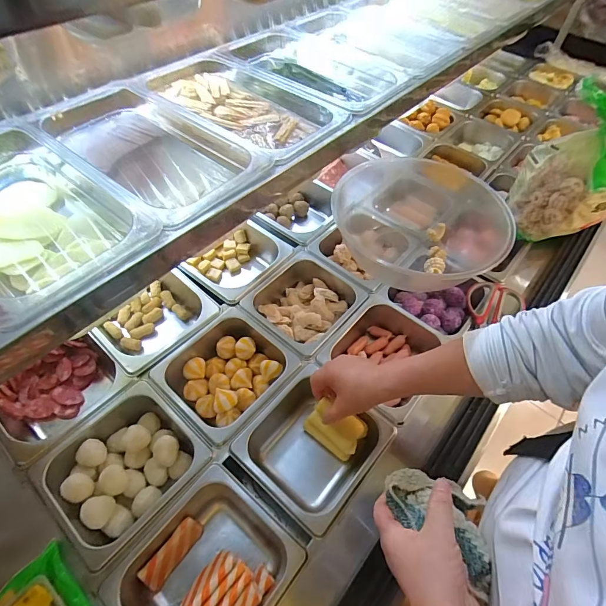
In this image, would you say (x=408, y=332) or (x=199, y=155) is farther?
(x=408, y=332)

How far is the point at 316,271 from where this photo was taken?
70.5 centimetres

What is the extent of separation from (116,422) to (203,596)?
25.0 cm

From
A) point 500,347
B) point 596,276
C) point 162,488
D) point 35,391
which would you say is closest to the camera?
point 500,347

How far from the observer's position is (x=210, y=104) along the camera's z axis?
0.598 meters

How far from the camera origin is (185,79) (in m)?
0.638

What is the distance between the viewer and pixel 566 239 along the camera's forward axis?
73.3 cm

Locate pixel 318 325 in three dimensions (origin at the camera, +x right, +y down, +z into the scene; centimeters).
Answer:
(2.6, 3.9, 64.5)

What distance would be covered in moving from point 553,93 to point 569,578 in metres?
1.408

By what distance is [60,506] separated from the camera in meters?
0.446

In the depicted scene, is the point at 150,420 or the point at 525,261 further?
the point at 525,261

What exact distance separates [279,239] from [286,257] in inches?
2.24

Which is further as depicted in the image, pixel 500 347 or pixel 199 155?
pixel 199 155

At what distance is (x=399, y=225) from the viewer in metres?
0.762

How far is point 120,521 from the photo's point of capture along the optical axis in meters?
0.468

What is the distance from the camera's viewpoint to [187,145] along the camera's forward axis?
542mm

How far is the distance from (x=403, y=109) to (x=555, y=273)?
426mm

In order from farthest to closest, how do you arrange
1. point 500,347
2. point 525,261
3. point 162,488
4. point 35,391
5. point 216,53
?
point 525,261 → point 216,53 → point 35,391 → point 162,488 → point 500,347

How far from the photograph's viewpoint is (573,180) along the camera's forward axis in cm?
62.9

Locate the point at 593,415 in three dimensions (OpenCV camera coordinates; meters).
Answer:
(0.179, 0.069, 0.231)

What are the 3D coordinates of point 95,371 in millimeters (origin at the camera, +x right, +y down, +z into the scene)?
(-331, 109, 596)

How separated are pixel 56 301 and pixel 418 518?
0.391m

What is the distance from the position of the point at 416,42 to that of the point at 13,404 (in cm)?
97.3
